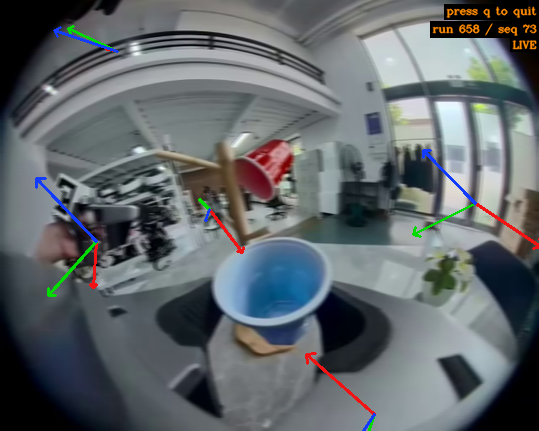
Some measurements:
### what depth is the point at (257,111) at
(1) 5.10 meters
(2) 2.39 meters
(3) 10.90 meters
2

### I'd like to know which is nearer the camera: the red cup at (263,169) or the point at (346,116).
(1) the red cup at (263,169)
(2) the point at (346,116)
1

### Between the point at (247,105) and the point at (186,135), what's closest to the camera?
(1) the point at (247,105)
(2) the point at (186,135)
1

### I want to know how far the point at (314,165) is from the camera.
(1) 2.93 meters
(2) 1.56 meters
1

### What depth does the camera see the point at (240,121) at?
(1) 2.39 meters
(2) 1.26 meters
1

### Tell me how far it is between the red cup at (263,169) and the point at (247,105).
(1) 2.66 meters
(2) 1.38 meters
1

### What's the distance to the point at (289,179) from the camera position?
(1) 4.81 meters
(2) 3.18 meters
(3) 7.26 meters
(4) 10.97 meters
1

